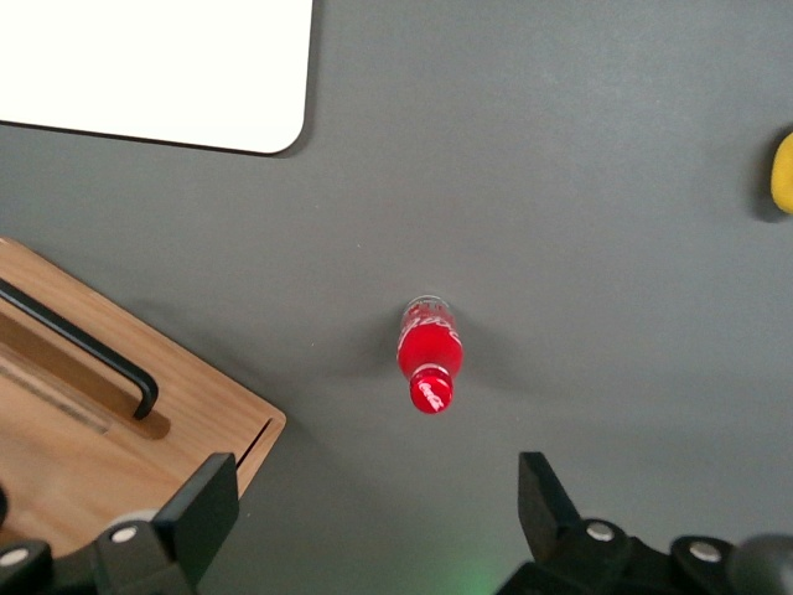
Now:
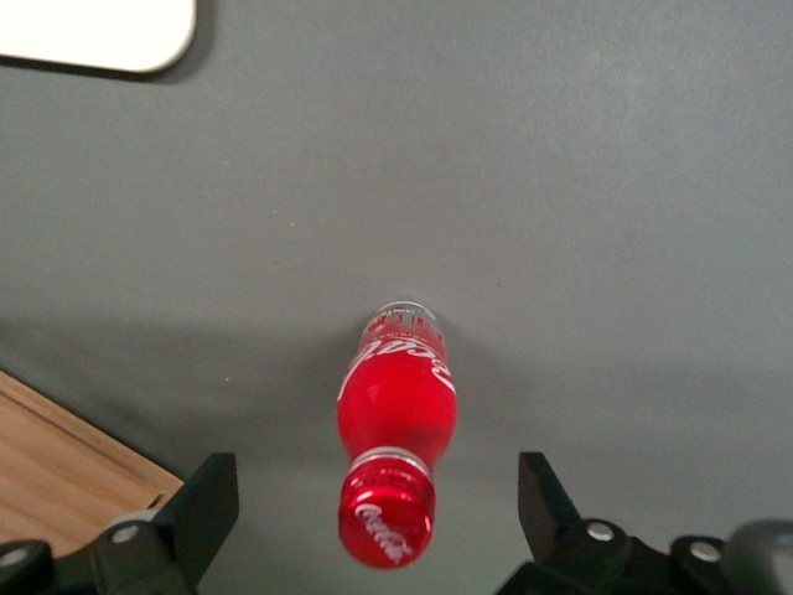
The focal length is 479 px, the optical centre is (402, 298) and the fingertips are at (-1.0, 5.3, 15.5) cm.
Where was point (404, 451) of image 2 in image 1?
[439, 366]
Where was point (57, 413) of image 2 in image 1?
[203, 365]
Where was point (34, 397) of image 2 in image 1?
[188, 354]
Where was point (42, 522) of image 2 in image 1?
[224, 426]
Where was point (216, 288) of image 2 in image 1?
[308, 286]
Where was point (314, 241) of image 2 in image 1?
[372, 257]
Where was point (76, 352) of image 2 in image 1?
[214, 326]
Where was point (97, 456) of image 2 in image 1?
[232, 391]
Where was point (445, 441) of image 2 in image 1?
[456, 368]
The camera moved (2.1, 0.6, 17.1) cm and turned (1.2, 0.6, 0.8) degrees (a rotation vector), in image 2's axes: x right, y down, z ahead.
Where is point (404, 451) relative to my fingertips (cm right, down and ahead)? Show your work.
Same point in image 1: (439, 366)
Lens distortion: small
With the camera's turn undone = (439, 366) rotated by (-1.2, -0.6, -0.8) degrees = (435, 376)
Disparity in y = 376 - 451 = -75 px
Pixels from centre = 376 - 298 = 78 px
Depth = (focal length * move down - pixels from centre * move ahead) / disparity = (479 * 0.6 - 78 * 17.1) / (-75) = (287.4 - 1333.8) / (-75) = -1046.4 / (-75) = 14.0 cm
Right of the camera = (x - centre x) * depth / focal length = (404 - 402) * 14.0 / 479 = 0.1 cm
Down from the camera = (y - centre y) * depth / focal length = (451 - 298) * 14.0 / 479 = 4.5 cm
From the fingertips = (right, down, depth) - fingertips = (0.1, 4.5, 14.0) - (-1.0, 5.3, 15.5) = (1.1, -0.8, -1.5) cm
Between the fingers? maybe
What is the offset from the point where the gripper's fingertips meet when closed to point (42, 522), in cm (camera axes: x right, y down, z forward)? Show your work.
Same point in image 1: (224, 426)
Lens distortion: small
With the camera's turn undone = (224, 426) rotated by (-1.2, -0.6, -0.8) degrees = (219, 440)
Disparity in x = 219 - 42 = 177 px
Pixels from centre = 219 - 402 = -183 px
Depth = (focal length * move right - pixels from centre * move ahead) / disparity = (479 * 2.1 - (-183) * 17.1) / 177 = (1005.9 - (-3129.3)) / 177 = 4135.2 / 177 = 23.4 cm
Right of the camera ~ -17.8 cm
Down from the camera ~ 11.1 cm
From the fingertips = (right, down, depth) - fingertips = (-17.8, 11.1, 23.4) - (-1.0, 5.3, 15.5) = (-16.8, 5.8, 7.9) cm
Between the fingers? no
